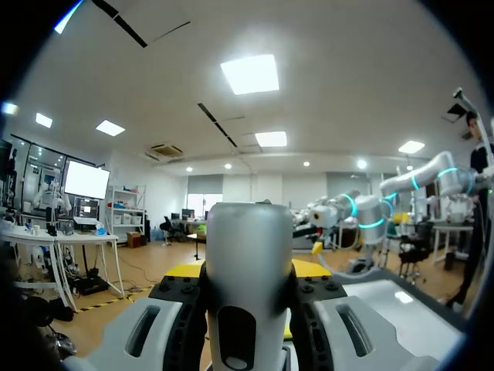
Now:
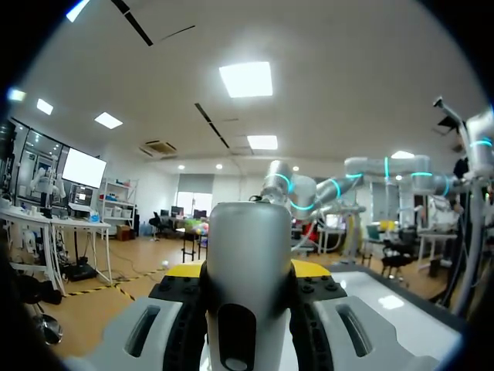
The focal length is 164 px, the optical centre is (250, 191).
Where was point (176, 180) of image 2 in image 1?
[185, 182]
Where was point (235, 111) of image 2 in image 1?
[241, 109]
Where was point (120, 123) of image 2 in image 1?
[123, 129]
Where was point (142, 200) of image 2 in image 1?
[151, 205]
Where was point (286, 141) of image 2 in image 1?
[296, 136]
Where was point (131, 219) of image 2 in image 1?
[141, 225]
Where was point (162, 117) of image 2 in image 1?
[165, 121]
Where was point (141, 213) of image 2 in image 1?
[151, 218]
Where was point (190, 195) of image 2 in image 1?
[200, 196]
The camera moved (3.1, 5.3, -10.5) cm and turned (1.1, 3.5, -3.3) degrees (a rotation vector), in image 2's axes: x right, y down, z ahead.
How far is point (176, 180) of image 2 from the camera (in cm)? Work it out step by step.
In image 1: (185, 182)
Lens distortion: too large to triangulate
Depth by eye ≈ 603.0 cm
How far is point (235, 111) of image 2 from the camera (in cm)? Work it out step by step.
In image 1: (241, 109)
Lens distortion: too large to triangulate
Depth by eye ≈ 245.9 cm
